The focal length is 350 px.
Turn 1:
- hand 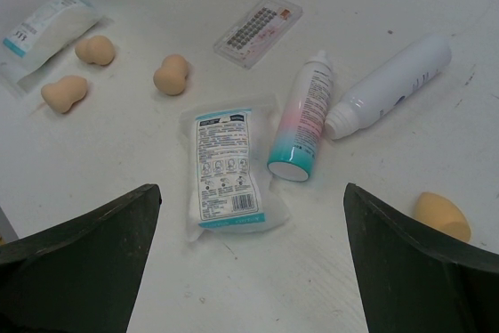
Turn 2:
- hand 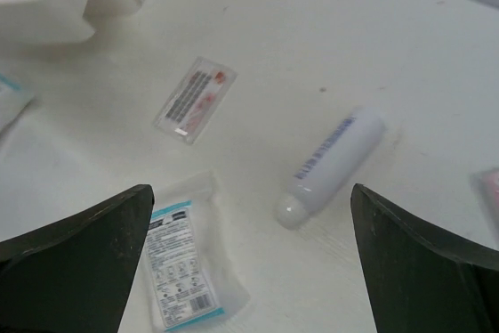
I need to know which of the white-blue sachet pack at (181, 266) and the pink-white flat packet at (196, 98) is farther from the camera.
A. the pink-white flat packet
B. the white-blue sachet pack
A
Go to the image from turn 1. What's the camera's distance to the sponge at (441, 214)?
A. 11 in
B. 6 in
A
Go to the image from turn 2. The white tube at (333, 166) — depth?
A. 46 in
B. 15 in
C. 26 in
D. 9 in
B
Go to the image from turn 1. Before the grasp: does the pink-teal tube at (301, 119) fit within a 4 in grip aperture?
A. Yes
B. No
A
